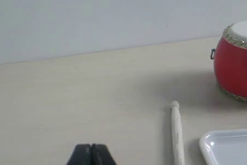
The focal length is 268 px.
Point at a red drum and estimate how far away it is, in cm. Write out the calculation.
Position in the image: (244, 61)
Edge pixels: (238, 22), (238, 98)
Span in pixels = 98 - 22 = 76 px
Physical span ≈ 12.1 cm
Depth = focal length * physical span / span in pixels = 268 * 12.1 / 76 = 42.7 cm
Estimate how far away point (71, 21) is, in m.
0.628
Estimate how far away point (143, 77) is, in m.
0.545
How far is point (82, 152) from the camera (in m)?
0.105
